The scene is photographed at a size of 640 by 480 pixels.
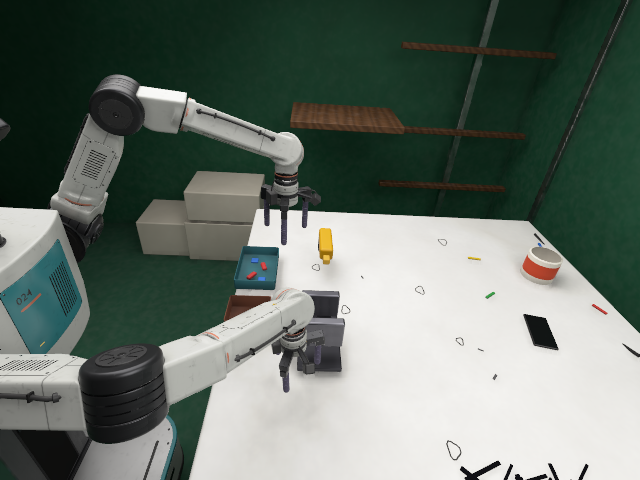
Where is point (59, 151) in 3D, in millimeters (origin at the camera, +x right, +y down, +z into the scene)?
(-1927, -655, 2696)

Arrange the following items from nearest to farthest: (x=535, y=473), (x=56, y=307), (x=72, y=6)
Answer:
(x=56, y=307)
(x=535, y=473)
(x=72, y=6)

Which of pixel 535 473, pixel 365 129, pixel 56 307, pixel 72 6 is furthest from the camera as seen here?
pixel 72 6

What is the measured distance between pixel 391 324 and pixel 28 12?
9.179 ft

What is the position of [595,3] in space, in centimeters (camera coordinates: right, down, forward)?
(151.6, -130.1, 200.5)

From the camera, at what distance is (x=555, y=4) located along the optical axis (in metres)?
2.27

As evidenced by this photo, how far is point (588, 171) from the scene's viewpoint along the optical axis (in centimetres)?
200.6

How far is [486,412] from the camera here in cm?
99.5

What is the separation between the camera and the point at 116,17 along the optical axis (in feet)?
7.36

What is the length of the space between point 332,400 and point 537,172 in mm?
2215

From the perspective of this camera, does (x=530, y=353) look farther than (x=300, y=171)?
No

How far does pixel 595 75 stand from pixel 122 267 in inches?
123.13

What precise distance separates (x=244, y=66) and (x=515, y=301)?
212.4 cm

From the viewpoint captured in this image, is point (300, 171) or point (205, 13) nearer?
point (205, 13)

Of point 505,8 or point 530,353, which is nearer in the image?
point 530,353

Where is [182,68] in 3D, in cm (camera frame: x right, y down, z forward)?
(-91.0, -113.4, 241.0)

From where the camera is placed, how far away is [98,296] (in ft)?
7.59

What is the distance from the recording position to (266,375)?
1047 mm

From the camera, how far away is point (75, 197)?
87.2cm

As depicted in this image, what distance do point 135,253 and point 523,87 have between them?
9.916 ft

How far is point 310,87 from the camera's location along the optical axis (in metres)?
2.50

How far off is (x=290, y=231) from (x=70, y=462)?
1157 mm

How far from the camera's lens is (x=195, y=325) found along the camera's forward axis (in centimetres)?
216.5
